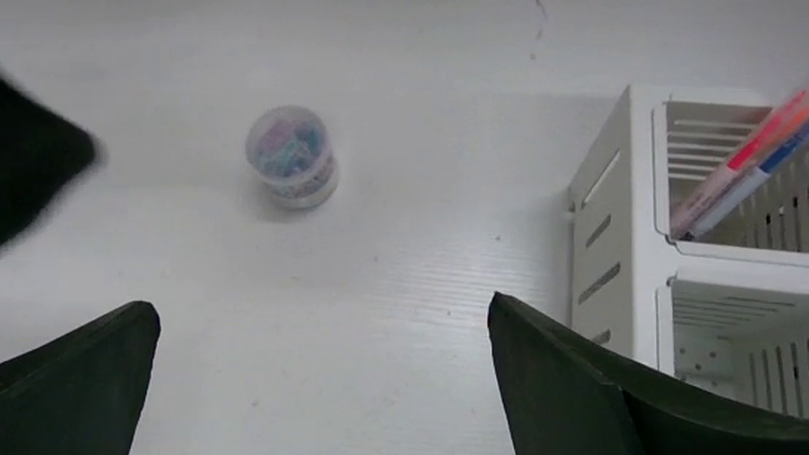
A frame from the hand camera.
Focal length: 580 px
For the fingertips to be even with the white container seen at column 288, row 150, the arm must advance 22.2 cm.
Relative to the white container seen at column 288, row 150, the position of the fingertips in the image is lower.
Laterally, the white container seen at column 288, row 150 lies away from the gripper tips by 3.0 cm left.
